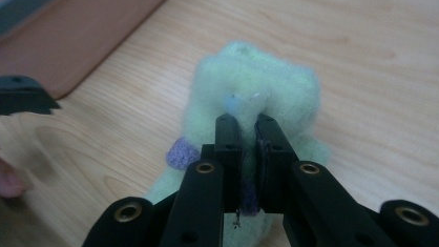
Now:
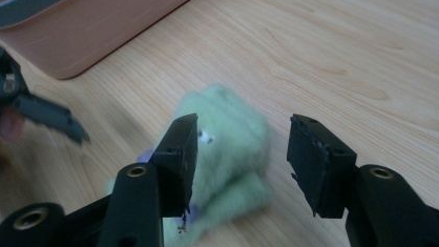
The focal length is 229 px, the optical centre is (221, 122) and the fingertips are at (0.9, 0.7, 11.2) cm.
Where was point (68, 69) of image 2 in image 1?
[60, 87]
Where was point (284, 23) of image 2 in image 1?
[275, 3]
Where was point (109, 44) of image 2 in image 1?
[100, 52]
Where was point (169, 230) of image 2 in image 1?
[228, 226]
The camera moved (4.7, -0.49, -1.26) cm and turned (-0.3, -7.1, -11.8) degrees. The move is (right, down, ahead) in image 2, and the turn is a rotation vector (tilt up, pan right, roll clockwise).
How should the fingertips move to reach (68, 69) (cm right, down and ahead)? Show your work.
In image 1: (60, 87)
Lens distortion: small
With the camera's turn undone = (60, 87) rotated by (0.3, 7.1, 11.8) degrees = (108, 61)
Shift in x = 108 - 68 = 40 px
Pixels from centre = 108 - 221 = -113 px
Depth = (focal length × move right - pixels from centre × move ahead) / shift = (229 × 4.7 - (-113) × (-1.26)) / 40 = (1076.3 - 142.38) / 40 = 933.92 / 40 = 23.3 cm
Right of the camera = (x - centre x) × depth / focal length = (68 - 221) × 23.3 / 229 = -15.6 cm
Down from the camera = (y - centre y) × depth / focal length = (69 - 122) × 23.3 / 229 = -5.4 cm
Offset = (right, down, depth) - fingertips = (-15.6, -5.4, 23.3) - (0.9, 0.7, 11.2) = (-16.5, -6.1, 12.1) cm
Is that point where the fingertips would close? no
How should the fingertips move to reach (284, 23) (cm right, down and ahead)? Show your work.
In image 1: (275, 3)
Lens distortion: small
With the camera's turn undone = (275, 3) rotated by (0.3, 7.1, 11.8) degrees = (331, 13)
Shift in x = 331 - 284 = 47 px
Pixels from centre = 331 - 221 = 110 px
Depth = (focal length × move right - pixels from centre × move ahead) / shift = (229 × 4.7 - 110 × (-1.26)) / 47 = (1076.3 - (-138.6)) / 47 = 1214.9 / 47 = 25.8 cm
Right of the camera = (x - centre x) × depth / focal length = (284 - 221) × 25.8 / 229 = 7.1 cm
Down from the camera = (y - centre y) × depth / focal length = (23 - 122) × 25.8 / 229 = -11.2 cm
Offset = (right, down, depth) - fingertips = (7.1, -11.2, 25.8) - (0.9, 0.7, 11.2) = (6.2, -11.9, 14.6) cm
Is that point where the fingertips would close? no
